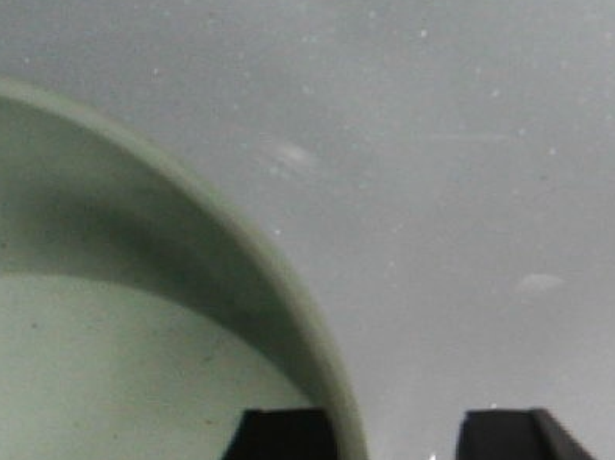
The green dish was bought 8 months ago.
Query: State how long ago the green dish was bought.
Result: The green dish was bought 8 months ago.
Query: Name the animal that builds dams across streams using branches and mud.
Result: The beaver builds dams across streams using branches and mud.
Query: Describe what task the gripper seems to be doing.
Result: The gripper seems to be positioned at the rim of a green bowl, perhaps to pick it up or having just put it down, though one image can't confirm which.
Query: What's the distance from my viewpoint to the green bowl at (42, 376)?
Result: Around 16.6 cm.
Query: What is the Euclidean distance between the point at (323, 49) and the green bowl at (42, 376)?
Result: Around 9.0 cm.
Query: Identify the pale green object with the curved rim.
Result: It looks like a bowl or a deep dish.
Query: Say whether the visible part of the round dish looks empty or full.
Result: The visible part of the dish looks empty apart from a few tiny specks.
